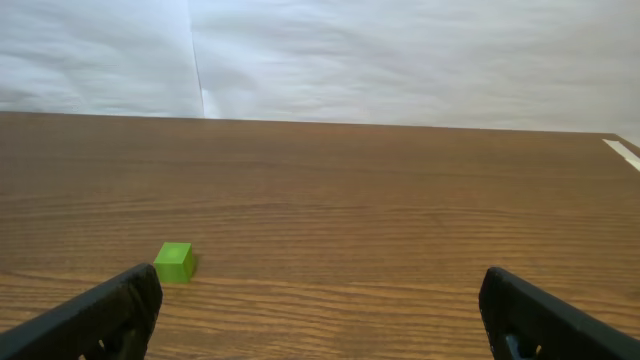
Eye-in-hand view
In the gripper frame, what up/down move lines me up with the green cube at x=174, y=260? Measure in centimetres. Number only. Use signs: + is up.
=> -12.8
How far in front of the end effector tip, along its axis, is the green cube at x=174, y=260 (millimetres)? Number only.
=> 152
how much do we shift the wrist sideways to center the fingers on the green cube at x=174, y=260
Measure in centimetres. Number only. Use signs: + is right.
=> -13.4
